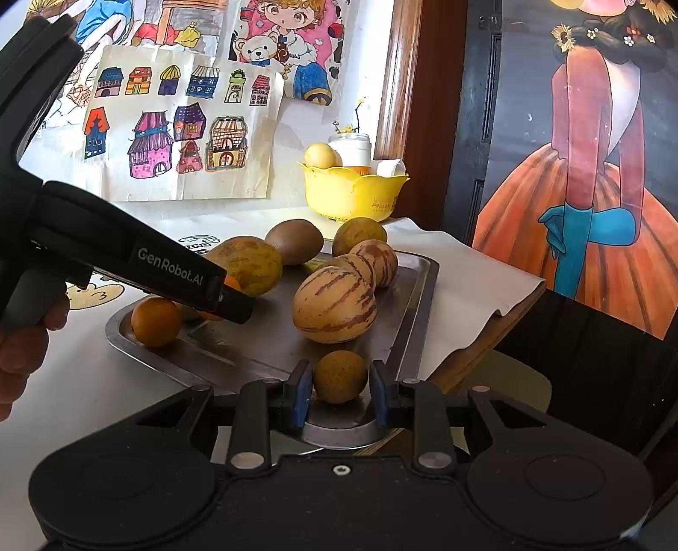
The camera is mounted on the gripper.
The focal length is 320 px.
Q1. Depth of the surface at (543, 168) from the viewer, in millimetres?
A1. Its depth is about 611 mm.

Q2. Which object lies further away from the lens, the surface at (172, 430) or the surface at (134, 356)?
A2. My answer is the surface at (134, 356).

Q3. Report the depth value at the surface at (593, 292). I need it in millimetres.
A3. That's 580 mm.

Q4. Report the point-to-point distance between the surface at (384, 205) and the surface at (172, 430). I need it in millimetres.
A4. Around 537 mm, point to point.

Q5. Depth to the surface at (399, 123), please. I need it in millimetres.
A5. The depth is 615 mm.

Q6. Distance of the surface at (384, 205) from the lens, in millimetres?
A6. Close to 558 mm.

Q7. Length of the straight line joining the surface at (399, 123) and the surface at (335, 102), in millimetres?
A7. About 148 mm apart.

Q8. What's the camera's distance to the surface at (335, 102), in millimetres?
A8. Depth: 633 mm.

